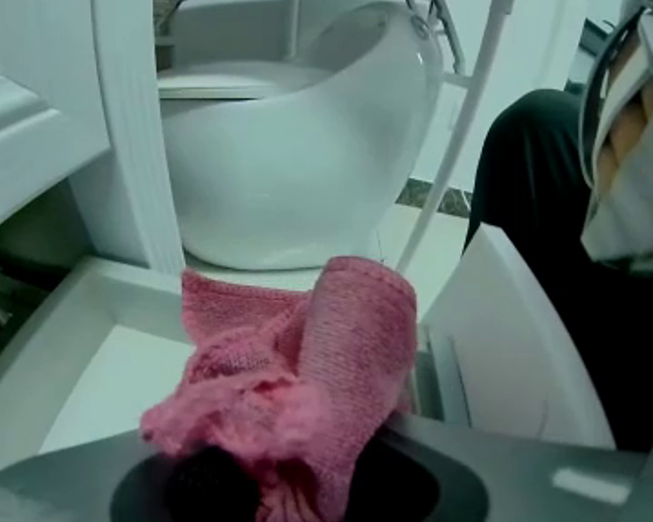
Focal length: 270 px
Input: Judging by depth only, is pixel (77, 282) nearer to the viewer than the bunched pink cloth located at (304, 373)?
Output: No.
